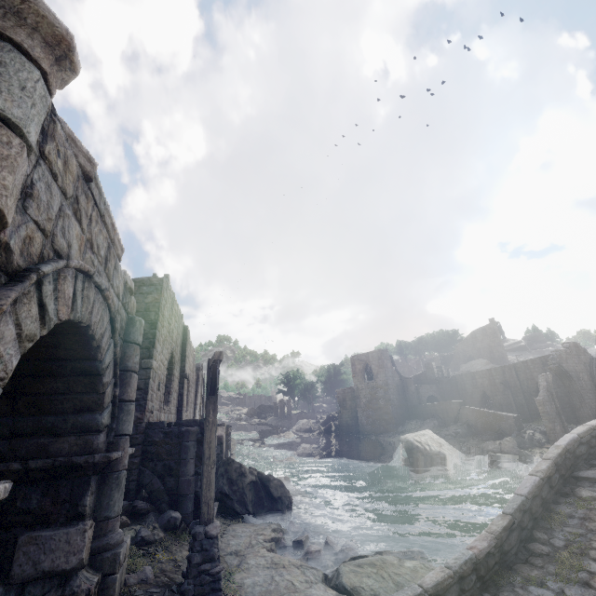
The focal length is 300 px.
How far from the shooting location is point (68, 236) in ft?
11.7

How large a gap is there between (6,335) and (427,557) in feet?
43.9

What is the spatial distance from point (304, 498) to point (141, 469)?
10591 millimetres

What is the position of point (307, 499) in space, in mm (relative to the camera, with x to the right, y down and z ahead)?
(546, 11258, 16641)

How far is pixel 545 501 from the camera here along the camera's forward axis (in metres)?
7.58

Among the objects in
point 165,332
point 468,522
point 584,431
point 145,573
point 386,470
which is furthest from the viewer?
point 386,470

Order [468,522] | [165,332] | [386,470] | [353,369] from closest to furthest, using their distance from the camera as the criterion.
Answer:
[165,332] → [468,522] → [386,470] → [353,369]

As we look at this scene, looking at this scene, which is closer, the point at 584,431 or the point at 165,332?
the point at 584,431

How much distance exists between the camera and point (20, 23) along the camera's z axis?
7.14ft

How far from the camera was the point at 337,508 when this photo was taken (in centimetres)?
1759

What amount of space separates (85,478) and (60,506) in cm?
45

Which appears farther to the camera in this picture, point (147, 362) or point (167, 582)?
point (147, 362)

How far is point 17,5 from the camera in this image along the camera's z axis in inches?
85.3

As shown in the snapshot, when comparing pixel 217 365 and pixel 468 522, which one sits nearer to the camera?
pixel 217 365

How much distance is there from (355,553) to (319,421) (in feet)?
152

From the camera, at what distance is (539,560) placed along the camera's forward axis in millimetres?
6508

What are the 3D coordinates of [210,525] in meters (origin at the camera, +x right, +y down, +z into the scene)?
(-1.86, 4.86, 6.36)

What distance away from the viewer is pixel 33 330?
283 cm

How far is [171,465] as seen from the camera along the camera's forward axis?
9891mm

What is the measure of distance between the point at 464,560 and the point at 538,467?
3531mm

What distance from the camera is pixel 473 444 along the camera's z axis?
1133 inches

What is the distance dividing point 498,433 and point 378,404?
15.9m

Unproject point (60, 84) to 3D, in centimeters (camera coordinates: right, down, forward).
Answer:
(-211, -190, 264)
